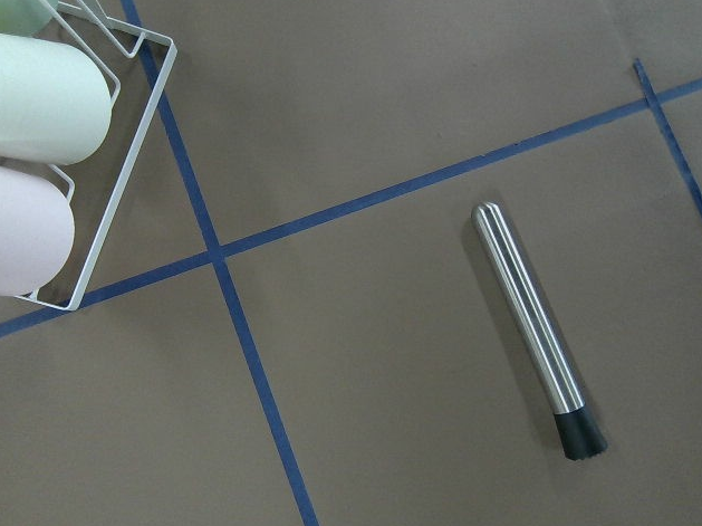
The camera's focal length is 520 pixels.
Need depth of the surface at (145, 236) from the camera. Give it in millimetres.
That's 405mm.
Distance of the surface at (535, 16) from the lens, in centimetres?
Roughly 46.3cm from the viewpoint.
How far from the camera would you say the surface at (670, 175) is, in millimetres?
About 452mm from the camera.
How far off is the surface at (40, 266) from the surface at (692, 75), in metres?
Approximately 0.545m.
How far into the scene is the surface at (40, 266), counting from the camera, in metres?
That's 0.296m.
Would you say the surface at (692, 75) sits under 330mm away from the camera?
No
